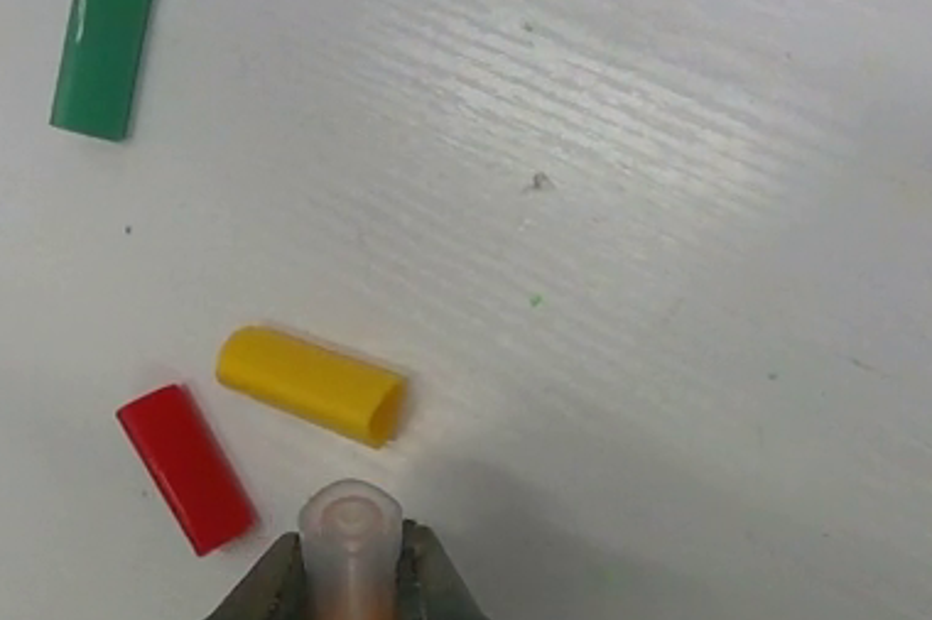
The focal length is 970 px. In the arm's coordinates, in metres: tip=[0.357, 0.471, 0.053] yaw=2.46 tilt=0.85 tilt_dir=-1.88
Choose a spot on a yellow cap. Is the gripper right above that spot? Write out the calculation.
Yellow cap: at (310, 385)
Going straight down, the gripper lands at: (404, 526)
Offset right in the image ≈ -0.012 m
Offset up in the image ≈ 0.025 m
Image right, in the arm's axes = (cos(yaw), sin(yaw)) = (cos(2.46), sin(2.46)) = (-0.777, 0.630)
Image up, in the arm's axes = (-sin(yaw), cos(yaw)) = (-0.630, -0.777)
Move = offset right × image right + offset up × image up = -0.012 × (-0.777, 0.630) + 0.025 × (-0.630, -0.777) = (-0.006, -0.027) m
New position = tip + move = (0.357, 0.471) + (-0.006, -0.027) = (0.351, 0.444) m
Length of the move = √((-0.006)² + (-0.027)²) = 0.028 m
Lined up (within 0.02 m)? 0.028 ≥ 0.02, so no
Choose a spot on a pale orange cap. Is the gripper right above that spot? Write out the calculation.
Pale orange cap: at (351, 525)
Going straight down, the gripper lands at: (404, 526)
Offset right in the image ≈ 0.009 m (measured parallel to the ground, though from here the point appears left of the landing spot)
Offset up in the image ≈ 0.008 m
Image right, in the arm's axes = (cos(yaw), sin(yaw)) = (cos(2.46), sin(2.46)) = (-0.777, 0.630)
Image up, in the arm's axes = (-sin(yaw), cos(yaw)) = (-0.630, -0.777)
Move = offset right × image right + offset up × image up = 0.009 × (-0.777, 0.630) + 0.008 × (-0.630, -0.777) = (-0.012, -0.001) m
New position = tip + move = (0.357, 0.471) + (-0.012, -0.001) = (0.345, 0.470) m
Length of the move = √((-0.012)² + (-0.001)²) = 0.012 m
Lined up (within 0.02 m)? 0.012 < 0.02, so yes
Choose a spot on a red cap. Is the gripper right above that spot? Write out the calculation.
Red cap: at (185, 464)
Going straight down, the gripper lands at: (404, 526)
Offset right in the image ≈ -0.040 m
Offset up in the image ≈ 0.010 m
Image right, in the arm's axes = (cos(yaw), sin(yaw)) = (cos(2.46), sin(2.46)) = (-0.777, 0.630)
Image up, in the arm's axes = (-sin(yaw), cos(yaw)) = (-0.630, -0.777)
Move = offset right × image right + offset up × image up = -0.040 × (-0.777, 0.630) + 0.010 × (-0.630, -0.777) = (0.025, -0.033) m
New position = tip + move = (0.357, 0.471) + (0.025, -0.033) = (0.382, 0.438) m
Length of the move = √(0.025² + (-0.033)²) = 0.041 m
Lined up (within 0.02 m)? 0.041 ≥ 0.02, so no
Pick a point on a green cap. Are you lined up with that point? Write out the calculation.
Green cap: at (99, 45)
Going straight down, the gripper lands at: (404, 526)
Offset right in the image ≈ -0.050 m
Offset up in the image ≈ 0.083 m
Image right, in the arm's axes = (cos(yaw), sin(yaw)) = (cos(2.46), sin(2.46)) = (-0.777, 0.630)
Image up, in the arm's axes = (-sin(yaw), cos(yaw)) = (-0.630, -0.777)
Move = offset right × image right + offset up × image up = -0.050 × (-0.777, 0.630) + 0.083 × (-0.630, -0.777) = (-0.013, -0.096) m
New position = tip + move = (0.357, 0.471) + (-0.013, -0.096) = (0.344, 0.375) m
Length of the move = √((-0.013)² + (-0.096)²) = 0.097 m
Lined up (within 0.02 m)? 0.097 ≥ 0.02, so no
